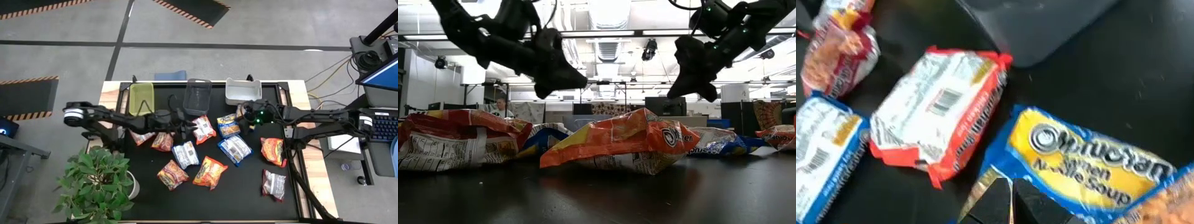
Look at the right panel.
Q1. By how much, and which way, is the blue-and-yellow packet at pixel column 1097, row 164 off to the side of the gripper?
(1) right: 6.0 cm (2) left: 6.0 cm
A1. (1) right: 6.0 cm

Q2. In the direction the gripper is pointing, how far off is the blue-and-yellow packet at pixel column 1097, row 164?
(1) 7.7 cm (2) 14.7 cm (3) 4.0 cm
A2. (1) 7.7 cm

